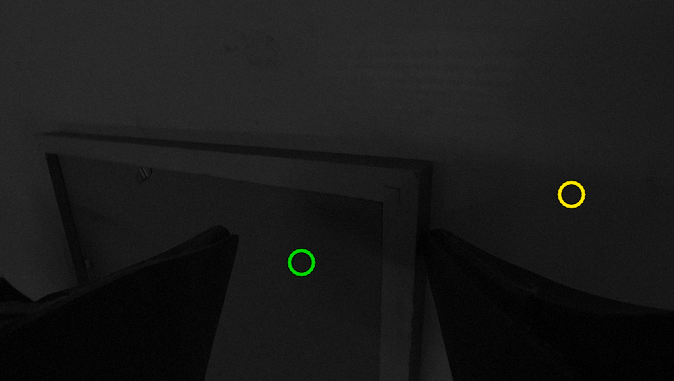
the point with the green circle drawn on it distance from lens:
8 in
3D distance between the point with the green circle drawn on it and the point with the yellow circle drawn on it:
5 in
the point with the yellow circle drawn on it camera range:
5 in
